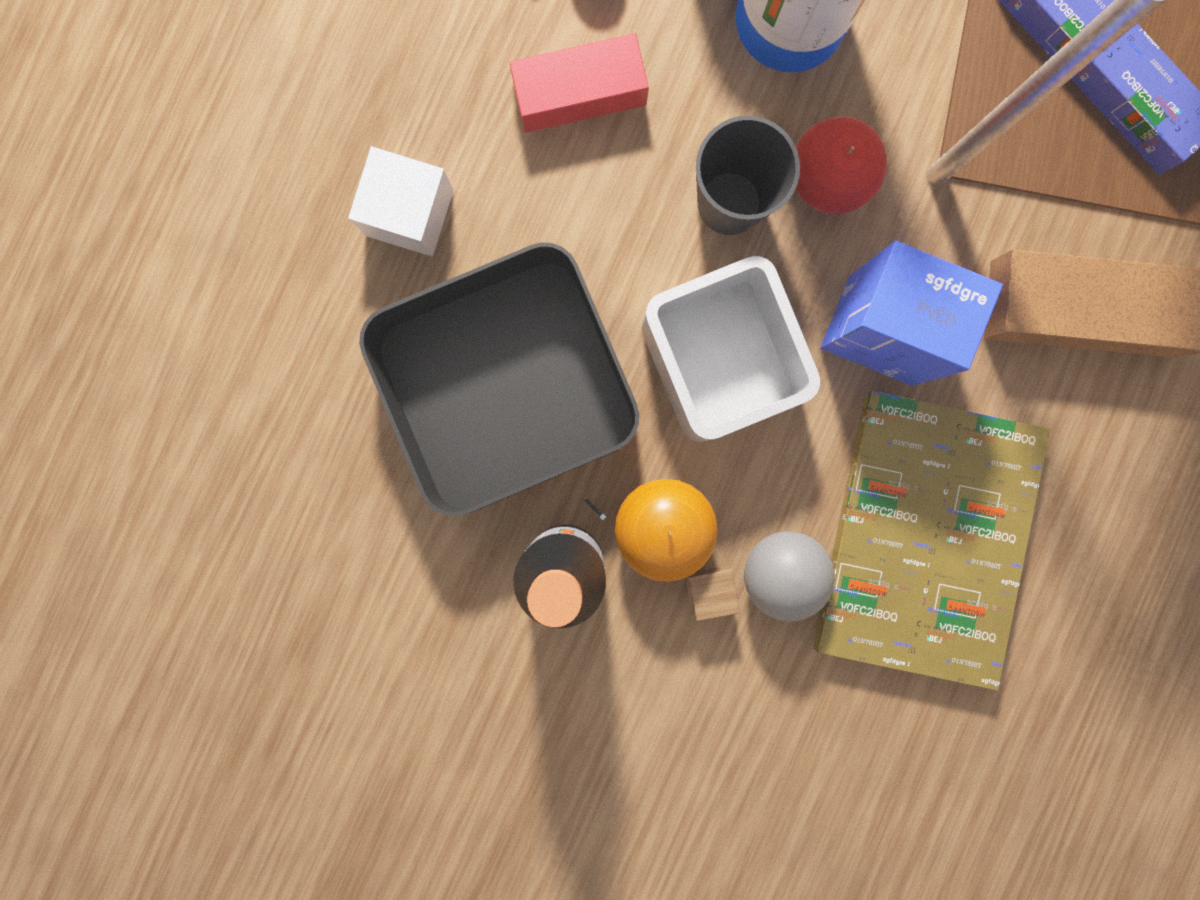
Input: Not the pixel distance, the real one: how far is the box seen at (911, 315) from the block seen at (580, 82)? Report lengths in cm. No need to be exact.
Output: 30
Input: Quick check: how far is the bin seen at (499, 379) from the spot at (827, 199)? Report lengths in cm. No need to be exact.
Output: 28
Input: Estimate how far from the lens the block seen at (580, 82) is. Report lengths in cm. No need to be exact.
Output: 77
